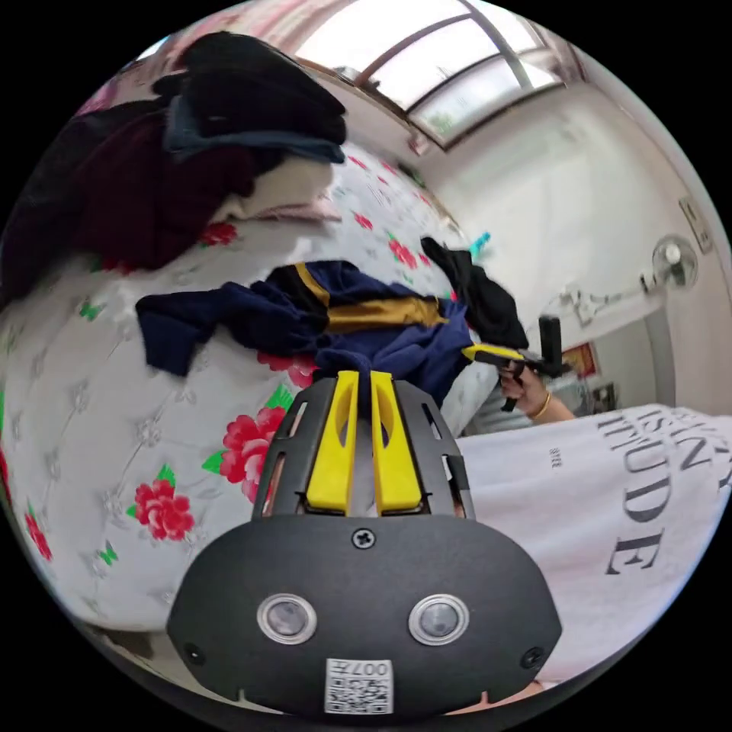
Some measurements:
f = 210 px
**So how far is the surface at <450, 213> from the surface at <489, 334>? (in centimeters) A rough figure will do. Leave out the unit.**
165

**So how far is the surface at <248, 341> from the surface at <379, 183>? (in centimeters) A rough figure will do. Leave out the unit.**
141

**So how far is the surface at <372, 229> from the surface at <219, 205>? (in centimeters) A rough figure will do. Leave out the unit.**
62

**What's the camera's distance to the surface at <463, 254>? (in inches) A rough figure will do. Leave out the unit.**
45

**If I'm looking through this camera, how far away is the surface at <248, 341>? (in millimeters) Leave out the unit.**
346

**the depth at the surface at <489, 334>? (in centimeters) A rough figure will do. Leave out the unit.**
109

